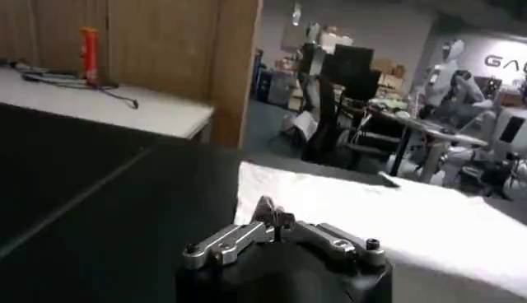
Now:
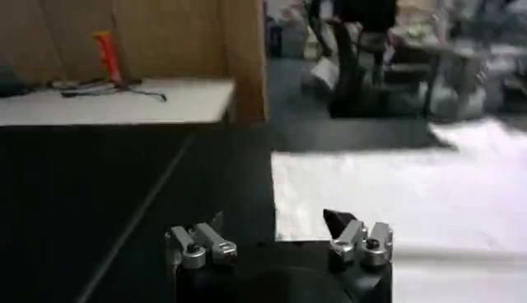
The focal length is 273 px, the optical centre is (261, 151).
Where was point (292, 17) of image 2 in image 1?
[283, 69]
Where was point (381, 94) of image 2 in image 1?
[354, 154]
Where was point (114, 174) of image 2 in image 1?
[43, 165]
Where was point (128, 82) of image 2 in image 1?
[102, 83]
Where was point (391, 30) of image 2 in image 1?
[371, 100]
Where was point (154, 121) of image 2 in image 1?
[116, 123]
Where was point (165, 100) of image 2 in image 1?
[136, 107]
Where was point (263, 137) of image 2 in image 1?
[229, 163]
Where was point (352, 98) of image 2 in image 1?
[326, 151]
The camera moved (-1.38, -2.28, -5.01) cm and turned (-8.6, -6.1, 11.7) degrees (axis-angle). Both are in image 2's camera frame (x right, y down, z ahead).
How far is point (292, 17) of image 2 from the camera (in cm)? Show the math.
Same point in image 1: (283, 69)
Lens distortion: small
With the camera's turn undone = (283, 69) rotated by (8.6, 6.1, -11.7) degrees = (292, 15)
Disparity in y = 15 - 17 = -2 px, too small to triangulate
Depth ≈ 609.9 cm
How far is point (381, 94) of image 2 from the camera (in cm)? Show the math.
Same point in image 1: (354, 154)
Lens distortion: small
With the camera's turn undone = (354, 154) rotated by (8.6, 6.1, -11.7) degrees = (384, 89)
Disparity in y = 89 - 94 = -5 px, too small to triangulate
Depth ≈ 157.0 cm
